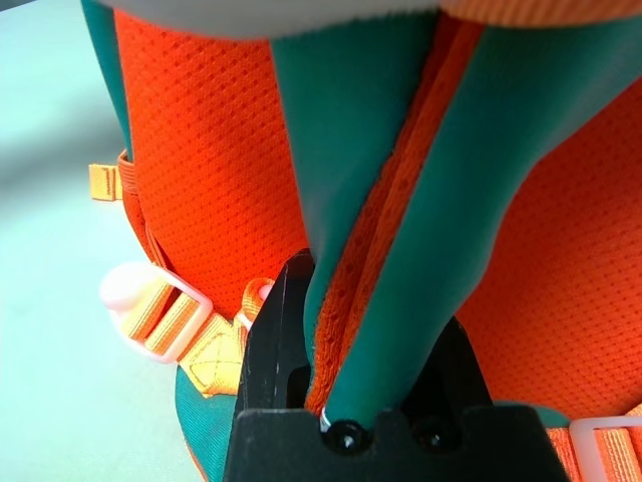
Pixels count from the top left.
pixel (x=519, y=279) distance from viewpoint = 10 cm
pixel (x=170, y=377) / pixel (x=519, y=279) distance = 16 cm
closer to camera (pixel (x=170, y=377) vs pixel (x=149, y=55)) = pixel (x=149, y=55)
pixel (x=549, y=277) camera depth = 10 cm
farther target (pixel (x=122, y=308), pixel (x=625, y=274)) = pixel (x=122, y=308)
